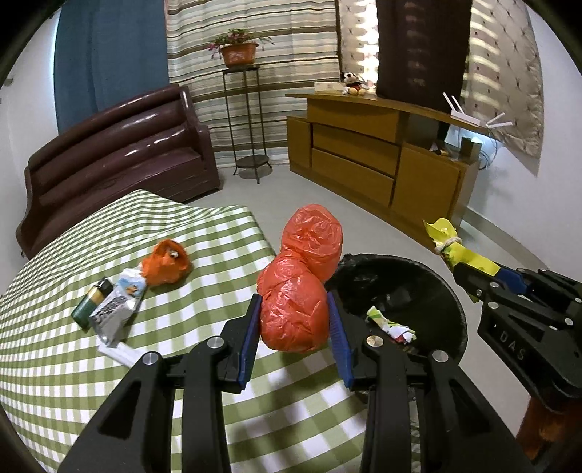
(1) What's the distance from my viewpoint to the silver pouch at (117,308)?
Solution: Approx. 15.4 centimeters
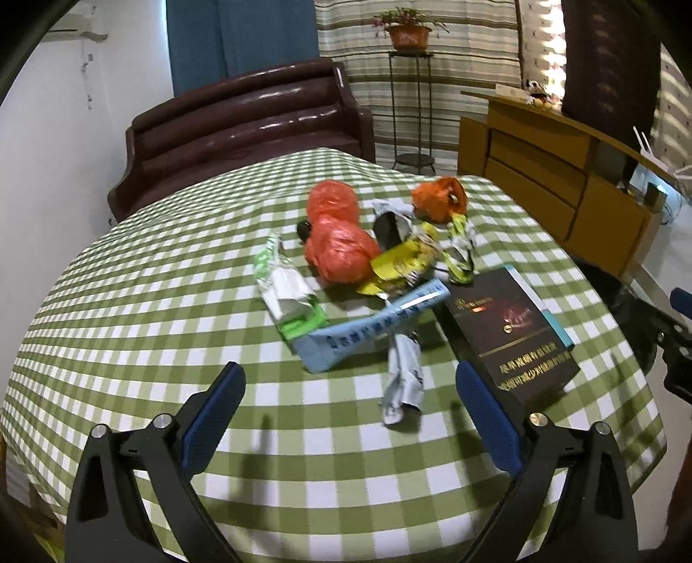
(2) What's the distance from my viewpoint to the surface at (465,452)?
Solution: Approx. 10.3 centimeters
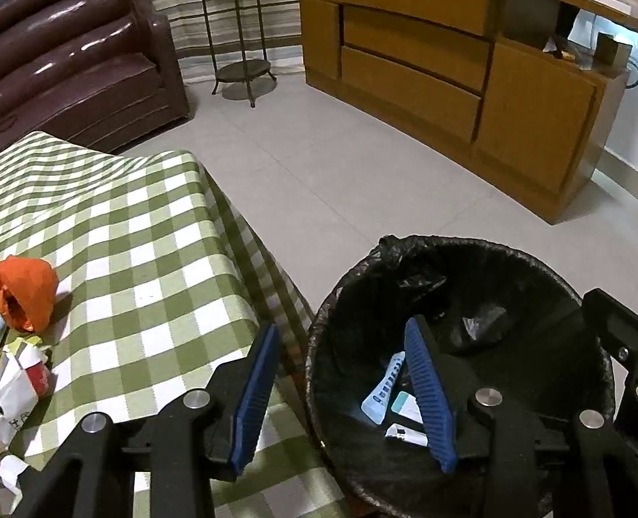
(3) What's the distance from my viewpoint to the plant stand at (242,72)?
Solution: Approx. 153.1 centimeters
